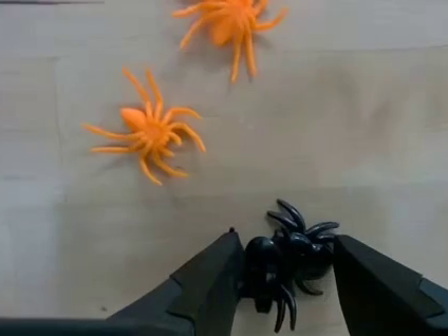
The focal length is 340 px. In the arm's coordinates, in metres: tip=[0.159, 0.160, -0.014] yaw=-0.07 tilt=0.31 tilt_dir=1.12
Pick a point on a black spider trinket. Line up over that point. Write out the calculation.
Black spider trinket: at (291, 257)
Spot straight below the gripper: (290, 252)
Error right in the image ≈ -0.002 m
Error up in the image ≈ 0.000 m
Image right, in the arm's axes = (cos(yaw), sin(yaw)) = (cos(-0.07), sin(-0.07)) = (0.998, -0.070)
Image up, in the arm's axes = (-sin(yaw), cos(yaw)) = (0.070, 0.998)
Move = error right × image right + error up × image up = -0.002 × (0.998, -0.070) + 0.000 × (0.070, 0.998) = (-0.002, 0.000) m
New position = tip + move = (0.159, 0.160) + (-0.002, 0.000) = (0.157, 0.160) m
Distance to move = √((-0.002)² + 0.000²) = 0.002 m
Lined up before the move (within 0.02 m)? 0.002 < 0.02, so yes
